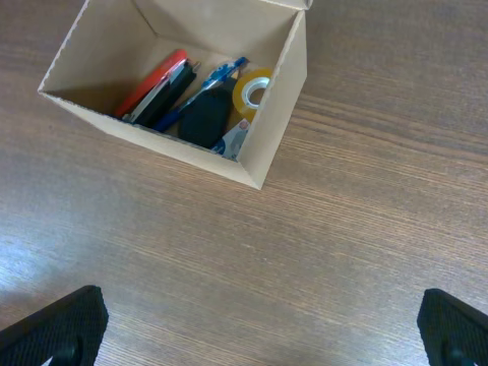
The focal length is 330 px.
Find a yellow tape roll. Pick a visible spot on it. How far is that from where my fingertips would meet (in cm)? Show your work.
Where the fingertips would meet: pixel (262, 302), depth ≈ 9.5 cm
Yellow tape roll: pixel (253, 81), depth ≈ 34.1 cm
Ahead = object depth - fingertip depth = 34.1 - 9.5 = 24.6 cm
Right of the fingertips ≈ -1.0 cm
Down from the fingertips ≈ -13.8 cm
Distance = sqrt(ahead^2 + right^2 + down^2) = sqrt(24.6^2 + (-1.0)^2 + (-13.8)^2) = 28.2 cm
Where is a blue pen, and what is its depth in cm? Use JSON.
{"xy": [220, 75], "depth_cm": 35.5}
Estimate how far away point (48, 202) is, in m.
0.368
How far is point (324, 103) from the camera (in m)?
0.345
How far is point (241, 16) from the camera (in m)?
0.296
